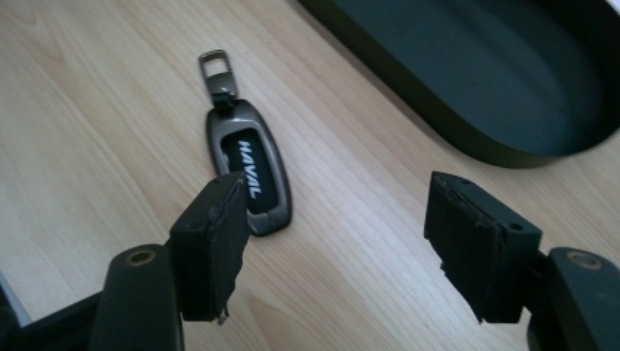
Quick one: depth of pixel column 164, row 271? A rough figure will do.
62 mm.

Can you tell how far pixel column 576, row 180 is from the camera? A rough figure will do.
224 mm.

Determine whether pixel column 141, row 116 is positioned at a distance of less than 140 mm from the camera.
No.

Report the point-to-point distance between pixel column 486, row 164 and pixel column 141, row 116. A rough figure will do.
242 mm.

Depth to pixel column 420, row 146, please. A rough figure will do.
223 mm.

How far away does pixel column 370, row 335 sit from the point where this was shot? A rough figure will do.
189 mm.

